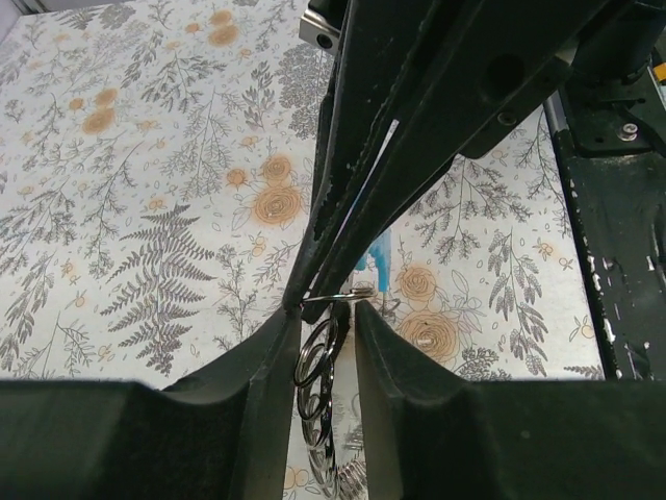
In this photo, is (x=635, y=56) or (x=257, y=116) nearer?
(x=635, y=56)

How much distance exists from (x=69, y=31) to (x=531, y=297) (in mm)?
684

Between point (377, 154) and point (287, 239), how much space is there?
24.8cm

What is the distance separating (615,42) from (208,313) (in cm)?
38.5

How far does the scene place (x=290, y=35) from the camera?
0.473m

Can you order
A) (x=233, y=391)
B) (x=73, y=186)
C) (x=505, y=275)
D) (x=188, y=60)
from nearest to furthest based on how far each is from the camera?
(x=233, y=391)
(x=505, y=275)
(x=73, y=186)
(x=188, y=60)

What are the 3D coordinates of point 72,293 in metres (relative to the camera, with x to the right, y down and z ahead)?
(-0.229, 0.033, 0.349)

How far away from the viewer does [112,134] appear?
442 millimetres

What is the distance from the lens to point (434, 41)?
0.080 metres

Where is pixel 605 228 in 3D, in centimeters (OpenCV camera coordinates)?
(19.8, -2.0, 29.4)

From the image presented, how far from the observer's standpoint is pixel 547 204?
1.024 ft

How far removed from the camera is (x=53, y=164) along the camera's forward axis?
0.436 meters

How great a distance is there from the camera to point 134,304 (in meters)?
0.333

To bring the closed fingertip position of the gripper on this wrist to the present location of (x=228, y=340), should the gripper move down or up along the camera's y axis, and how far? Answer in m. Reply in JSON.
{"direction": "down", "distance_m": 0.045}

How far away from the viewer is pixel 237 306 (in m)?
0.316

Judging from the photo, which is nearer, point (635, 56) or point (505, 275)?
point (505, 275)

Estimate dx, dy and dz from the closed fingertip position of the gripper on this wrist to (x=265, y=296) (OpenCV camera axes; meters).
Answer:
(-0.050, 0.013, 0.167)

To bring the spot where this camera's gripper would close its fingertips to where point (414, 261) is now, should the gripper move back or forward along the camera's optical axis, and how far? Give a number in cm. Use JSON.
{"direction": "forward", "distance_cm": 15.9}

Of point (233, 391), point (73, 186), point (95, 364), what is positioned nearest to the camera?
point (233, 391)

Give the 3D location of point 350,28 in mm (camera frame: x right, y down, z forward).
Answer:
(3, -46, 82)

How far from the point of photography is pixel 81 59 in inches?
20.77

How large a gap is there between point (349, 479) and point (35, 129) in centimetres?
51.3

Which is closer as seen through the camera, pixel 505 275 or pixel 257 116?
pixel 505 275

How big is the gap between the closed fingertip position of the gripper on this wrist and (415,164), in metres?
0.072

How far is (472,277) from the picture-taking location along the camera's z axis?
0.295 meters

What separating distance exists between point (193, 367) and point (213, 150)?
0.706 ft

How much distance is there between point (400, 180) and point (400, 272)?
21.6 cm
